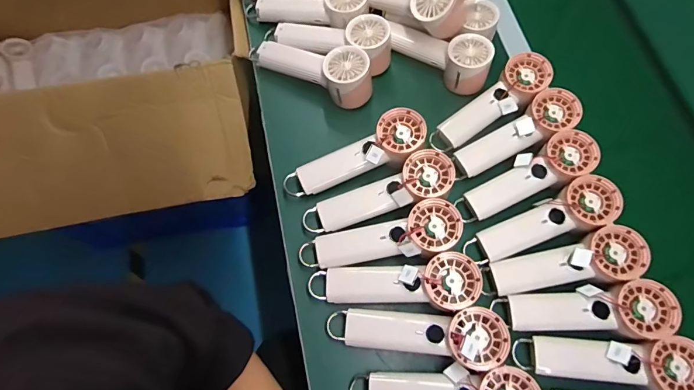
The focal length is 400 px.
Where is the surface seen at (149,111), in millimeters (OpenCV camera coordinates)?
(-308, -132, 626)

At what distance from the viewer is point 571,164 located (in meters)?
0.506

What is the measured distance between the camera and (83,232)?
3.461 ft

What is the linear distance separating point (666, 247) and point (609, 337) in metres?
0.245

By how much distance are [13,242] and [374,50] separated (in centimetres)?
96.6

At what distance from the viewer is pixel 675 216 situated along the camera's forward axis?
0.594 meters

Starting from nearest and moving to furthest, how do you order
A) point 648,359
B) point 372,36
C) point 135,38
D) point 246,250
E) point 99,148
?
point 648,359 < point 372,36 < point 99,148 < point 135,38 < point 246,250

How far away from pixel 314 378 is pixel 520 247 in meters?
0.293

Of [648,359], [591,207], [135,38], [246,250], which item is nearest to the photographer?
[648,359]

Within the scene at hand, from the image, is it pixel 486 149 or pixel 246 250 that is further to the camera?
pixel 246 250

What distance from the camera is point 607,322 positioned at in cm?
45.4

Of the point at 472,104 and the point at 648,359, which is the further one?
the point at 472,104

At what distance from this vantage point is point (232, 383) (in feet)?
1.277

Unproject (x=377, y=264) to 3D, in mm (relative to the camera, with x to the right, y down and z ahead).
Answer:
(38, 83, 481)

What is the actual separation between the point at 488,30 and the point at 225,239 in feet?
3.298

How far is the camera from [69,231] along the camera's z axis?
102.5cm

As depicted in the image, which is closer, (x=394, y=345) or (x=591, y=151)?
(x=394, y=345)

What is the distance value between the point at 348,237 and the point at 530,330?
0.235 m

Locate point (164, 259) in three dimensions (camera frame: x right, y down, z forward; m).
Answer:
(-0.554, 0.196, 1.226)

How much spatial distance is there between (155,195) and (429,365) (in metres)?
0.512

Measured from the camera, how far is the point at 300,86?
1.917 feet

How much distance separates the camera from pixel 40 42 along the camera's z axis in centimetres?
99.7

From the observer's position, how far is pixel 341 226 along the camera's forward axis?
19.55 inches
